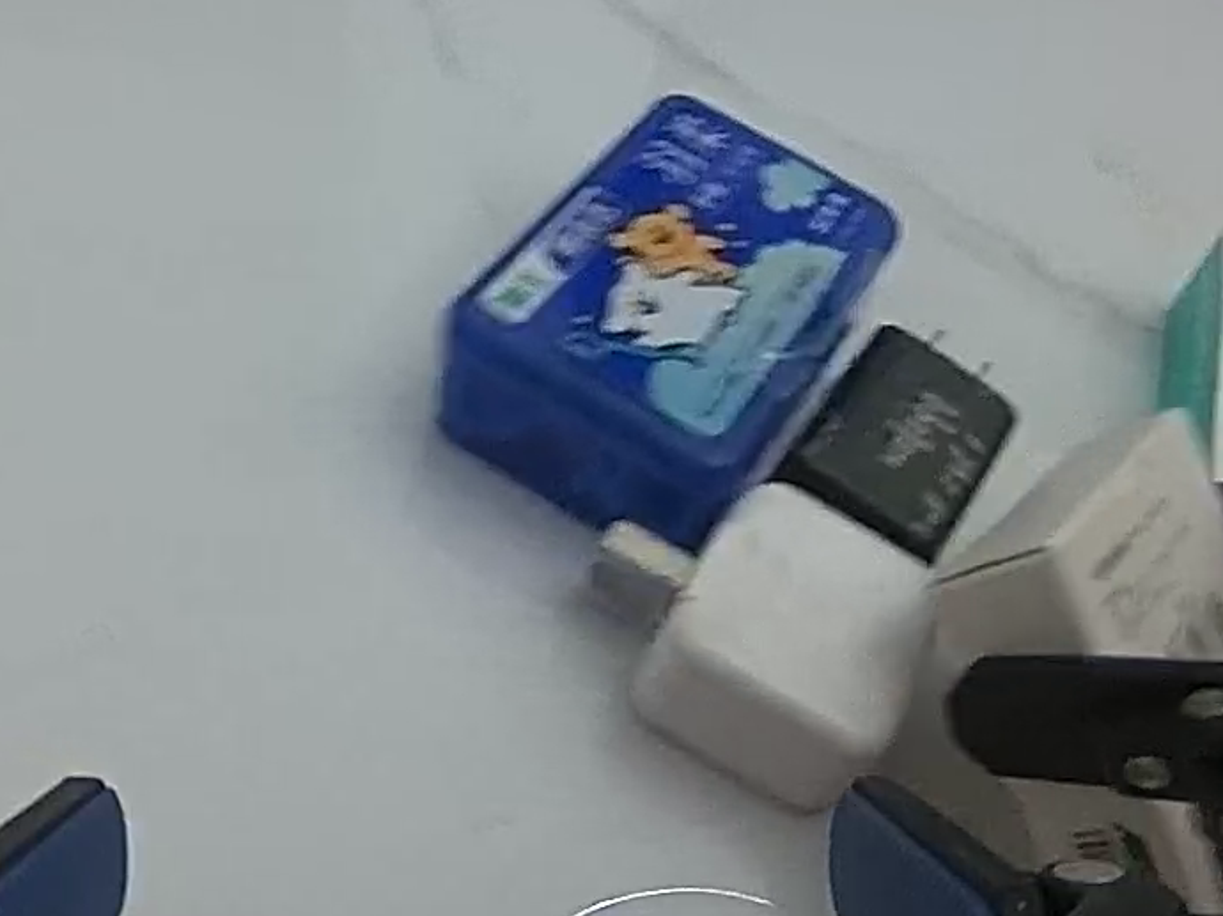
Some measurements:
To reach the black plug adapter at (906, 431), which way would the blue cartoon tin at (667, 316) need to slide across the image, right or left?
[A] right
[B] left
A
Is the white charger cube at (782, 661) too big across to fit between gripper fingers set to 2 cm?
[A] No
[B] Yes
B
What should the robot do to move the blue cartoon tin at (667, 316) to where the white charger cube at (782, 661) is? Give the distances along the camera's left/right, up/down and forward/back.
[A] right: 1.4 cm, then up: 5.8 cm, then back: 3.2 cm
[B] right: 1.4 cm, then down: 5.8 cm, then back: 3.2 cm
B
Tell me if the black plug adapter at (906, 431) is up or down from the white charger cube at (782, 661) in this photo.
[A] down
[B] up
B
